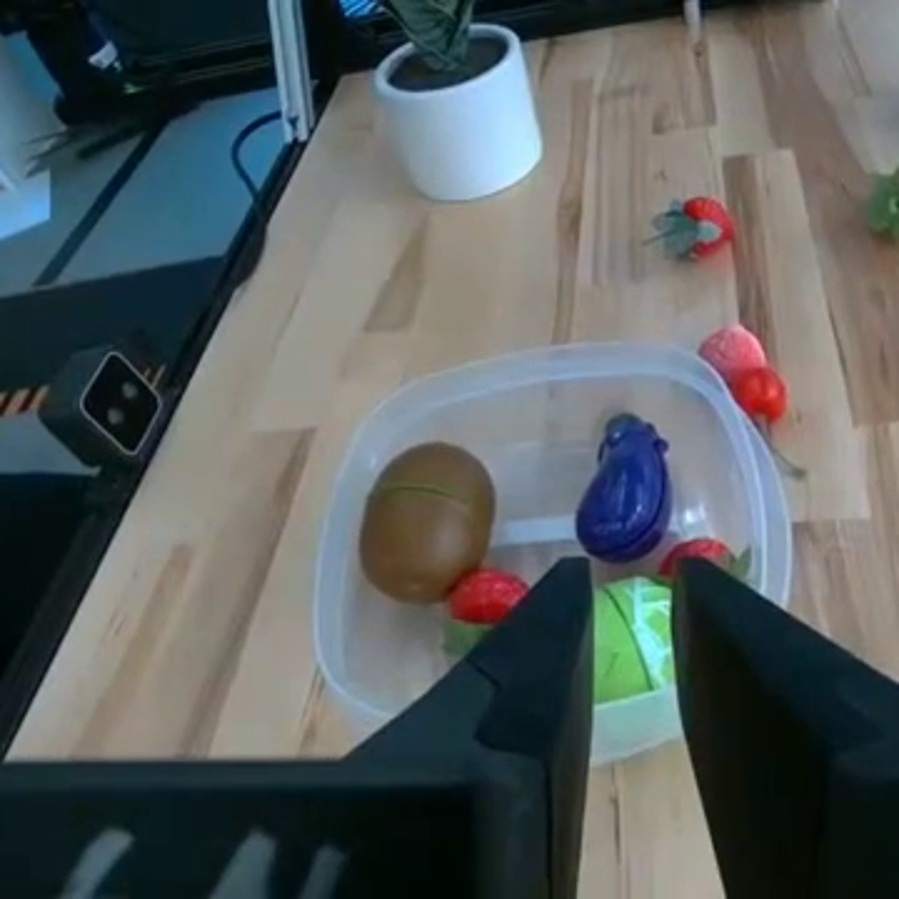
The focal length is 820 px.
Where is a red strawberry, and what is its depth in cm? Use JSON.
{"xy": [695, 223], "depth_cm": 43.3}
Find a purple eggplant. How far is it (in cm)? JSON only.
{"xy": [625, 510], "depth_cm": 29.4}
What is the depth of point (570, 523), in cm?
35.1
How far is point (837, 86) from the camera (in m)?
0.539
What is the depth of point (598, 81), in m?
0.612
